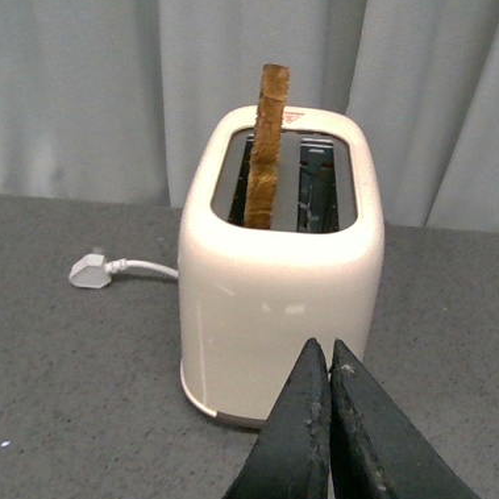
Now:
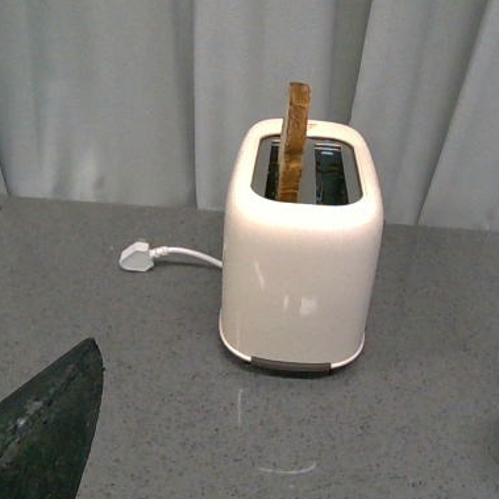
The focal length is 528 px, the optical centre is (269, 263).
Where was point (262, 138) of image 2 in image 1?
[234, 133]
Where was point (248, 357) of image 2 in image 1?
[213, 412]
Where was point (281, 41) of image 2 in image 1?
[263, 8]
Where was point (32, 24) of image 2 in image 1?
out of view
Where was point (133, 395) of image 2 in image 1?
[68, 461]
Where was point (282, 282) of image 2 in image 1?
[251, 329]
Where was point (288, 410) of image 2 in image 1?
hidden
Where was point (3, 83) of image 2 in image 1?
out of view
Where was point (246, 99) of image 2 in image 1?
[223, 79]
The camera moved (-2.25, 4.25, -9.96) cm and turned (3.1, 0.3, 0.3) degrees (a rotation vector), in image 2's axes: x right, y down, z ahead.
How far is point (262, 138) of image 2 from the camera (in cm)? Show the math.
Same point in image 1: (234, 133)
Lens distortion: small
Without the rotation = (234, 133) rotated by (-3.1, -0.3, -0.3) degrees = (231, 163)
Shift in x = 231 - 262 = -31 px
Pixels from centre = 231 - 269 = -38 px
Depth = (focal length × move right - pixels from centre × move ahead) / shift = (528 × (-2.25) - (-38) × (-9.96)) / (-31) = (-1188 - 378.48) / (-31) = -1566.48 / (-31) = 50.5 cm
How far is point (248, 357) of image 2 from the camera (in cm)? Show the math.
Same point in image 1: (213, 412)
Lens distortion: small
Without the rotation = (213, 412) rotated by (-3.1, -0.3, -0.3) degrees = (210, 444)
Shift in y = 444 - 357 = 87 px
Pixels from centre = 444 - 263 = 181 px
Depth = (focal length × move down - pixels from centre × move ahead) / shift = (528 × 4.25 - 181 × (-9.96)) / 87 = (2244 - (-1802.76)) / 87 = 4046.76 / 87 = 46.5 cm
